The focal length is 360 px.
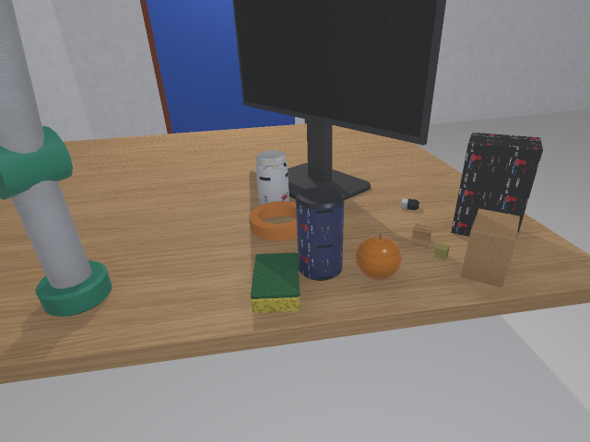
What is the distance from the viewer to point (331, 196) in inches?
18.96

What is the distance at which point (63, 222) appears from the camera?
44.3 centimetres

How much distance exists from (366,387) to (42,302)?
881mm

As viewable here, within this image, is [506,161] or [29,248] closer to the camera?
[506,161]

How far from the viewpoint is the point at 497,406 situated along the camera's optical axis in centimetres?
98.4

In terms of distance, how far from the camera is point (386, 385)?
1.05m

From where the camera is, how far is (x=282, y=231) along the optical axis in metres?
0.61

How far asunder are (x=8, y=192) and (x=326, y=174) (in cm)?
57.4

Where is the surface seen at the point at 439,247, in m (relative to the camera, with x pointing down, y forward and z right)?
(0.040, 0.553, 0.222)

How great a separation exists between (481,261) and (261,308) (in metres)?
0.30

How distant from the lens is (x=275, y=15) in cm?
74.3

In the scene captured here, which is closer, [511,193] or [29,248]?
[511,193]

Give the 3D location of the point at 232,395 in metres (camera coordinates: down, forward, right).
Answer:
(0.507, 1.045, -0.181)

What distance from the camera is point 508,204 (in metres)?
0.56

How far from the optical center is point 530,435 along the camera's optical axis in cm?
91.3

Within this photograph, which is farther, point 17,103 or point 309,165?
point 309,165

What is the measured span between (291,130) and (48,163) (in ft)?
3.14
